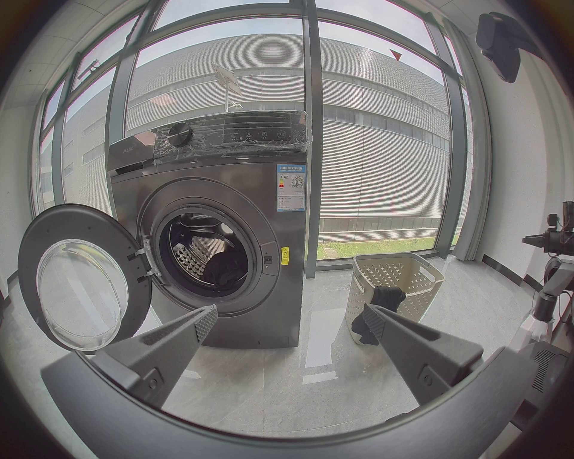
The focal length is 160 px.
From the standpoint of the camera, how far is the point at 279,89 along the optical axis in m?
0.758

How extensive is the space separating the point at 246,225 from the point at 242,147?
18.6cm

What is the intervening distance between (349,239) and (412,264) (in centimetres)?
53.3

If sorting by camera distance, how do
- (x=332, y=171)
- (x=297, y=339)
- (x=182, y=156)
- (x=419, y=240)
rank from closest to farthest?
(x=182, y=156), (x=297, y=339), (x=332, y=171), (x=419, y=240)

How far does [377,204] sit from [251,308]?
1084mm

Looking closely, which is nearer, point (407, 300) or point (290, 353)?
point (407, 300)

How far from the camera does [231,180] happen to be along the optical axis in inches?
13.36

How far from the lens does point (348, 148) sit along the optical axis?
0.895 metres

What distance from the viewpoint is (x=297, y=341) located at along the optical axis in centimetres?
56.3

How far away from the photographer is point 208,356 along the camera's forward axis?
1.683ft

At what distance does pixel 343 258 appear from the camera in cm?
121.2

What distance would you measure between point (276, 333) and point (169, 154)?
0.664m

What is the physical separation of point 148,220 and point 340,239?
1.127 metres

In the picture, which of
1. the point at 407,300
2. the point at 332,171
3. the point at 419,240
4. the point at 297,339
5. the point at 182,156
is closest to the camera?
the point at 182,156

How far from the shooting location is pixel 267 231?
0.393 m

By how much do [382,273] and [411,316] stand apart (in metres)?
0.255

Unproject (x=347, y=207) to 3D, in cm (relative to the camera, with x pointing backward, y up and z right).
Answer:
(-104.9, 15.9, 42.9)

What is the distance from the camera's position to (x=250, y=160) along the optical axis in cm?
32.6

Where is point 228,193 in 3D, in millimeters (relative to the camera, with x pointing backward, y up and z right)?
(-352, 86, -138)

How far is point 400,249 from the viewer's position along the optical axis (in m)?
1.251

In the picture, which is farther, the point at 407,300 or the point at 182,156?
the point at 407,300

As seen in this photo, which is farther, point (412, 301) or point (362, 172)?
point (362, 172)

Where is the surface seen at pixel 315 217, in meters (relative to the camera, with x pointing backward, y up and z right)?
(-0.932, 0.071, 0.173)
